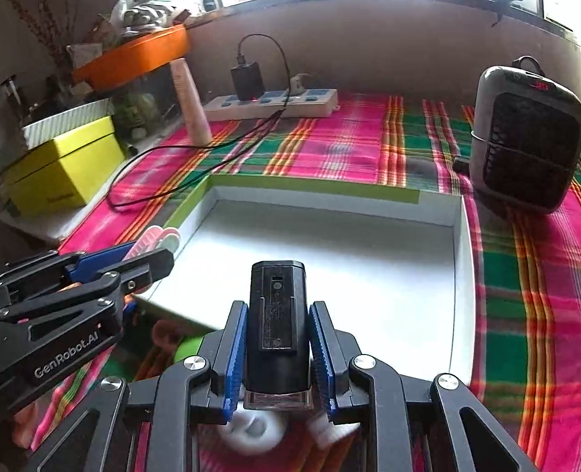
how far away is the spot at pixel (217, 18) from the camera in this shot
(Unit: centimeters) Just the number.
46.5
How far is the spot at pixel (235, 263) from me, looking through this camera? (Unit: centimeters) Just the number.
22.9
Checking: how far is the spot at pixel (202, 349) from my camera right now? (Unit: centimeters) Just the number.
8.4
How far into the scene is the spot at pixel (318, 16), counting from the camera? (Unit: centimeters) Just the number.
41.6
Camera distance of the spot at pixel (329, 282)? (Unit: centimeters) Just the number.
20.1
I want to know how far the spot at pixel (235, 263) is from the spot at pixel (192, 204). (Unit: centimeters) Just the number.
7.5
In this picture, how far from the camera is the spot at pixel (192, 204)? (Unit: centimeters) Just the number.
25.5
